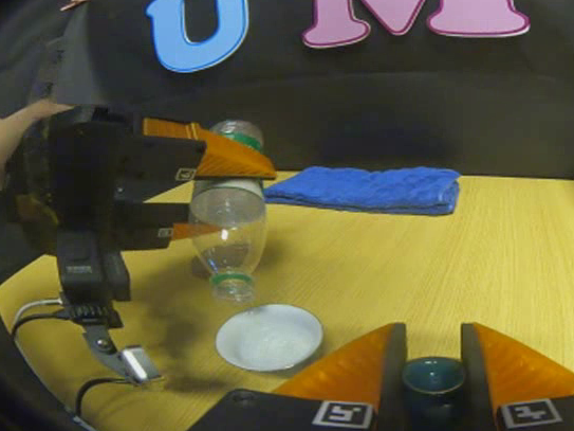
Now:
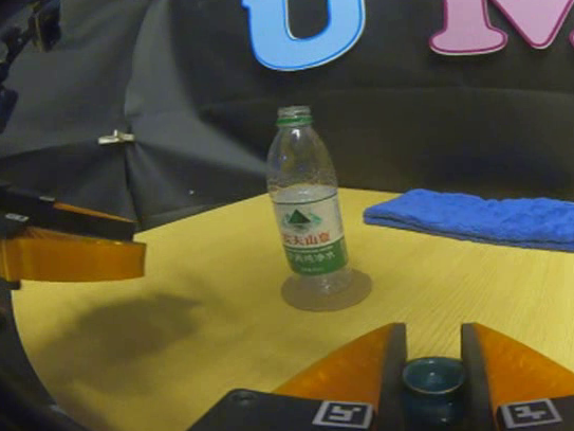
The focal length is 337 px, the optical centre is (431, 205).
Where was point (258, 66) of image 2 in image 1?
[162, 69]
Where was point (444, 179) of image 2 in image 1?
[330, 158]
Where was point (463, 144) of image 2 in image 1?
[342, 125]
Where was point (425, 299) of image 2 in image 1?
[300, 264]
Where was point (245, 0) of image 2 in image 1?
[149, 9]
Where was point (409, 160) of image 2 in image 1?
[298, 143]
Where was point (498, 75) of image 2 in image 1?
[366, 61]
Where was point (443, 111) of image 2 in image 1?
[321, 98]
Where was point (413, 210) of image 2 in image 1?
[302, 187]
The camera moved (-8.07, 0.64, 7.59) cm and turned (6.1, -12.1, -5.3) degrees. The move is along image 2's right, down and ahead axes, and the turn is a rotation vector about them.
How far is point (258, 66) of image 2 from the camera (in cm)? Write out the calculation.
In image 1: (162, 69)
Lens distortion: too large to triangulate
Depth by eye ≈ 63.3 cm
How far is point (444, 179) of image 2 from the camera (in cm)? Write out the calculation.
In image 1: (330, 158)
Lens distortion: too large to triangulate
Depth by eye ≈ 64.1 cm
